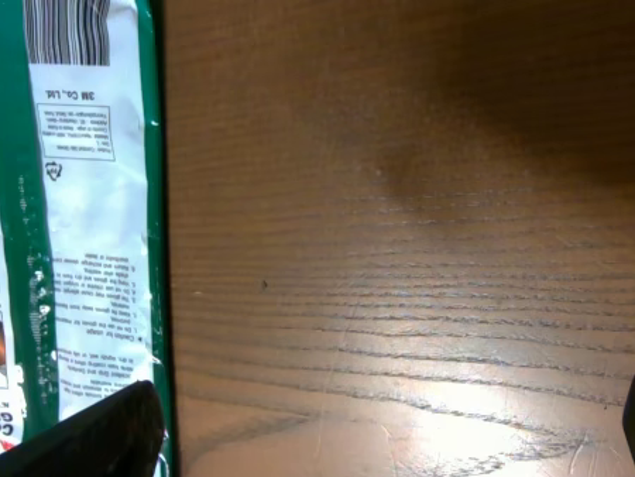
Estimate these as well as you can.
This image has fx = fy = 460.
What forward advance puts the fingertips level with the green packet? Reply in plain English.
Measured along the approach axis, the fingertips are short of the green packet by 110 millimeters.

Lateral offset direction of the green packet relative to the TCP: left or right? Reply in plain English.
To center on the green packet, the arm must translate left.

